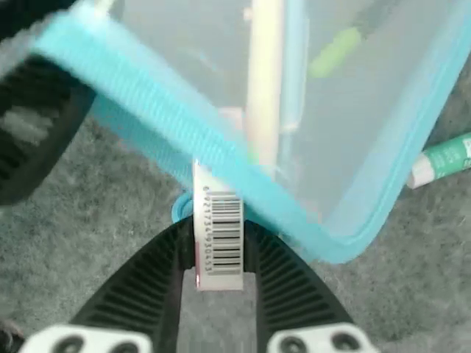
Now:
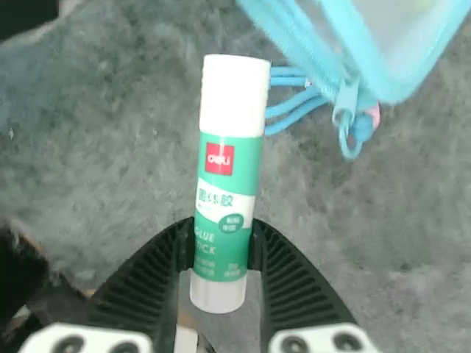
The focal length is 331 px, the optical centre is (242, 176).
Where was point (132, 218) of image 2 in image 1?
hidden
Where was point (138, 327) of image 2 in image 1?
on the gripper
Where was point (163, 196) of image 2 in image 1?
hidden
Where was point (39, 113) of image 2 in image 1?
[18, 224]
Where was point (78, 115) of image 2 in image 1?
[55, 223]
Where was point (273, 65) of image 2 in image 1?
hidden
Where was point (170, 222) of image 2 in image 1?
hidden
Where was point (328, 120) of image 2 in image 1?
hidden
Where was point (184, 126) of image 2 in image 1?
[158, 224]
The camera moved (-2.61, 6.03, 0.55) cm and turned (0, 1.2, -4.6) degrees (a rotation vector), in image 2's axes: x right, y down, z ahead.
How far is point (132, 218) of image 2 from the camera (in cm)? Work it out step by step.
Match in image 1: hidden, so can't triangulate
Estimated depth ≈ 23.7 cm
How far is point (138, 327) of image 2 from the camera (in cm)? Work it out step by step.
Match in image 1: it moves with the camera, so can't triangulate
Estimated depth ≈ 7.8 cm
